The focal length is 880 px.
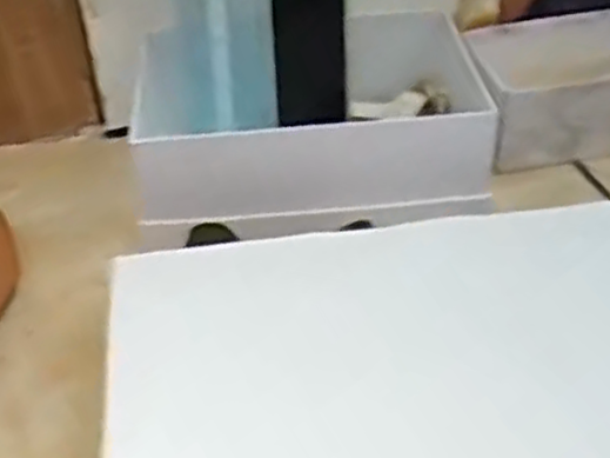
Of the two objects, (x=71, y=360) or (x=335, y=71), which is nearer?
(x=71, y=360)

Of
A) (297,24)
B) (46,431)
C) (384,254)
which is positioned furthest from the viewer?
(297,24)

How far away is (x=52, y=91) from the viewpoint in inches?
34.98

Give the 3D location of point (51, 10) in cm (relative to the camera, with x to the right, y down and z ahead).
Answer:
(-24.8, -21.4, 84.9)

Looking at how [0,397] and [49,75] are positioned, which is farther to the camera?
[49,75]

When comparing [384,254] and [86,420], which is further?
[384,254]

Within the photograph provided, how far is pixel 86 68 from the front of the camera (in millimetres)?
883

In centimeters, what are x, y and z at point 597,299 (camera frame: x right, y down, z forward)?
(22.5, 5.4, 68.1)

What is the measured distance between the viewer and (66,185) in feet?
2.746

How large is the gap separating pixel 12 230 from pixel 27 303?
0.093 m

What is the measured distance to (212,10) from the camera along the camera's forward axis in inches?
31.01

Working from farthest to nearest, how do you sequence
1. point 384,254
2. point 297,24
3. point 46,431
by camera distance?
1. point 297,24
2. point 384,254
3. point 46,431

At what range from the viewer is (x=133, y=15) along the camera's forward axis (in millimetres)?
803

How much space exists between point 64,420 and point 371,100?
455 millimetres

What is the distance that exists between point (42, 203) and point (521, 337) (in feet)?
1.459

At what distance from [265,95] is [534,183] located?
27.3cm

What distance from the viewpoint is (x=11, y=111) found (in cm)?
93.5

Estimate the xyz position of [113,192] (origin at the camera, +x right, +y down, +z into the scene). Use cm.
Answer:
(-18.0, -3.4, 82.0)

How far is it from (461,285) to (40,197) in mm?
398

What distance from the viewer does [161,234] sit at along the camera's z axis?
2.460 ft

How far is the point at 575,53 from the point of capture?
0.911m

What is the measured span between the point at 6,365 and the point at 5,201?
207mm

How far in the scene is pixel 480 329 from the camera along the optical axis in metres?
0.730
